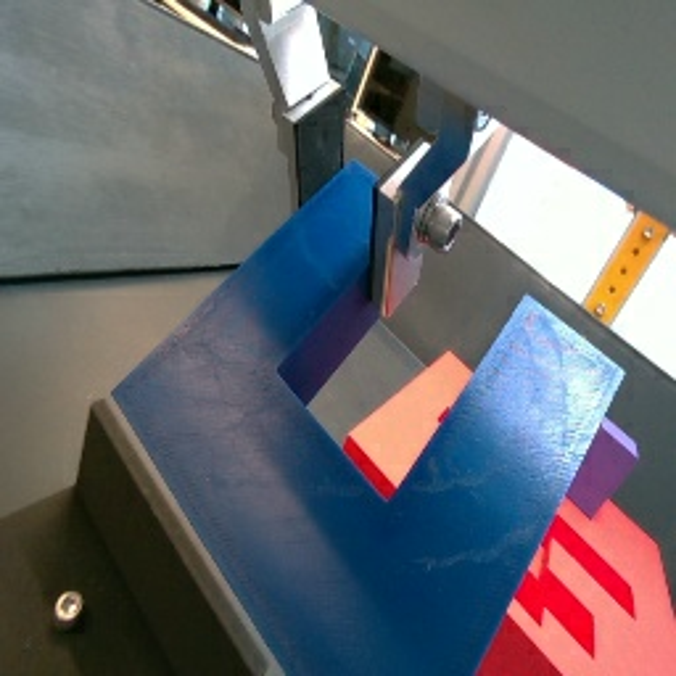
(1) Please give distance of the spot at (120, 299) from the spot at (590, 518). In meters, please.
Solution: 0.416 m
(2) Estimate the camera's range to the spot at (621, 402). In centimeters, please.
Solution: 44.8 cm
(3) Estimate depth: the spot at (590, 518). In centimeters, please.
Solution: 34.7 cm
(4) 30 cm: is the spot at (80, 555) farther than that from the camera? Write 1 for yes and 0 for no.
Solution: 0
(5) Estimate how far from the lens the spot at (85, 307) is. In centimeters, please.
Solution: 30.9 cm
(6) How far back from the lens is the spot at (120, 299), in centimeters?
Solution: 33.5 cm
